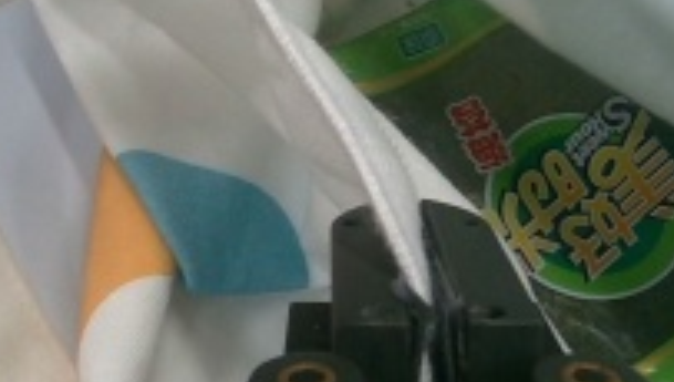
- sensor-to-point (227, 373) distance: 18.1 cm.
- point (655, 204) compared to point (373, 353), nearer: Point (373, 353).
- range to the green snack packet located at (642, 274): 17.0 cm.
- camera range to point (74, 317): 19.4 cm.
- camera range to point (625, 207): 17.8 cm.
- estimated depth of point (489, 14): 20.0 cm.
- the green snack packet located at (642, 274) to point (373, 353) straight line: 11.5 cm.
